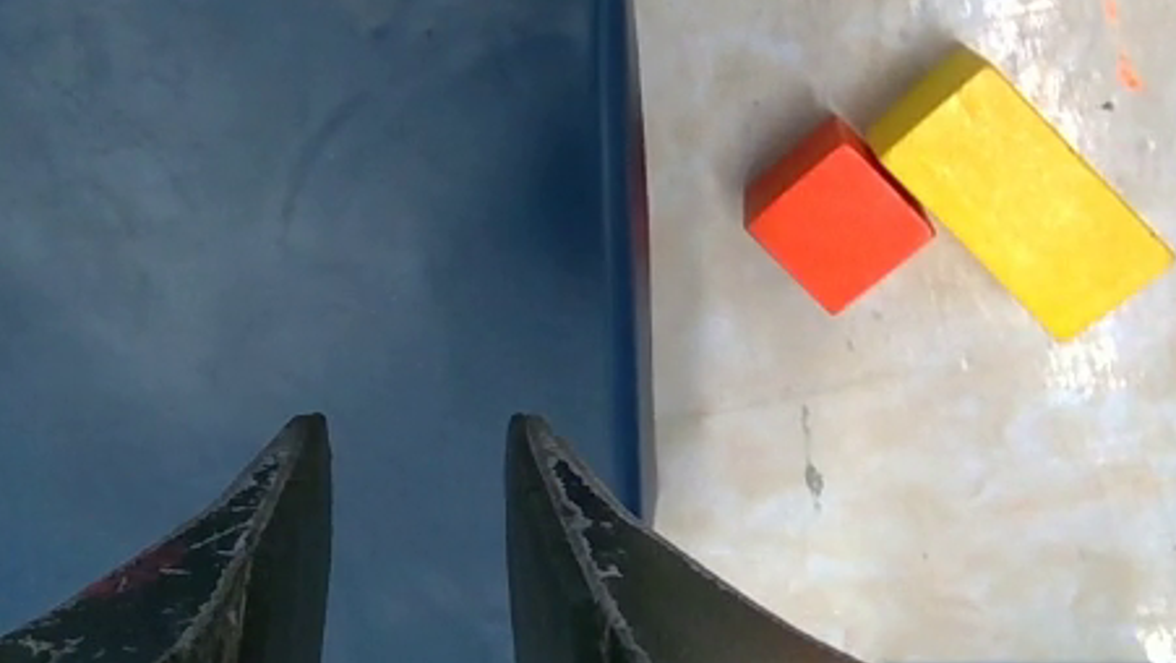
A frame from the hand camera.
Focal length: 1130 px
If this photo were printed mirror-reversed across a two-page spread, which page would the blue lid be on, left or right?
=> right
If a hook dragged the blue lid horizontally until it reached the nearer side edge of the picture, would it move right or left?
=> left
